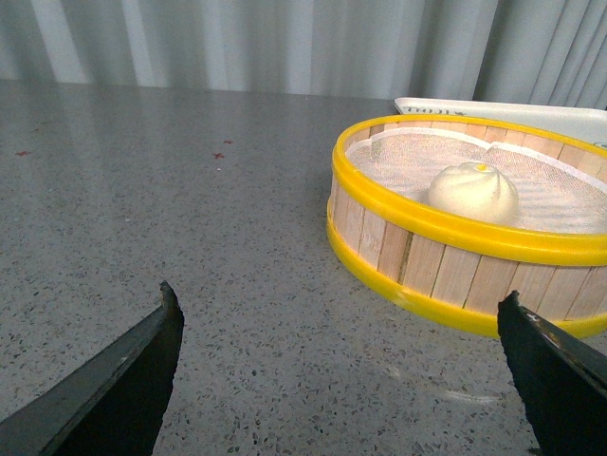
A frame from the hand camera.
Of the spot at pixel x=532, y=66 and the spot at pixel x=183, y=200, the one nearer the lens is the spot at pixel x=183, y=200.
Of the spot at pixel x=543, y=435 and the spot at pixel x=88, y=127, the one with the larger depth is the spot at pixel x=88, y=127.
Measured from the camera, the spot at pixel x=68, y=149 is 42.4cm away.
Given the spot at pixel x=494, y=263 and the spot at pixel x=234, y=117, the farther one from the lens is the spot at pixel x=234, y=117.
A straight line from the spot at pixel x=68, y=149 to the spot at pixel x=543, y=435 would be 48.7cm long.
A string stretched from the spot at pixel x=532, y=66 to the spot at pixel x=494, y=263 would measure 64.3cm.
